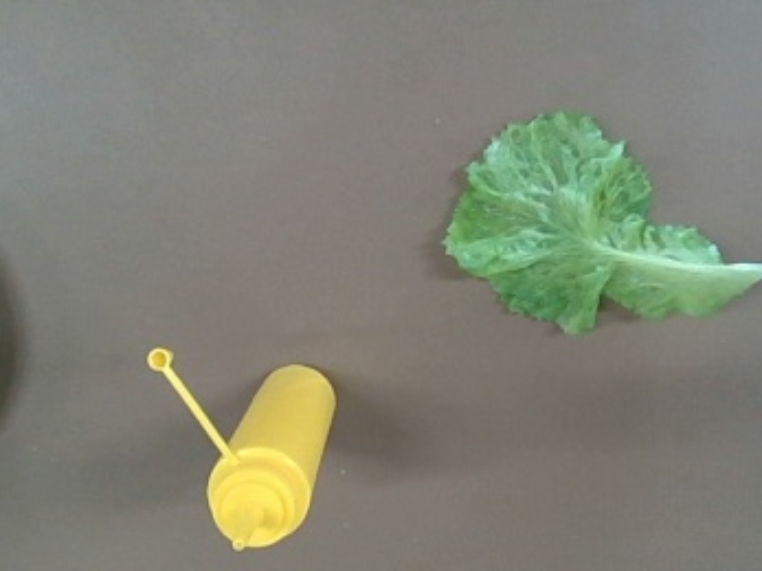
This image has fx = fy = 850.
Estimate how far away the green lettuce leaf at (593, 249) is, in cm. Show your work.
True span ≈ 14.1 cm
Edges: (483, 154), (669, 315)
Span in pixels = √((669 − 483)² + (315 − 154)²) = 246 px
Depth = focal length × true span ÷ span in pixels = 850 × 14.1 ÷ 246 = 48.7 cm
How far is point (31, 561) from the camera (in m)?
0.56
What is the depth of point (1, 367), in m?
0.53
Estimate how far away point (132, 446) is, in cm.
53.8
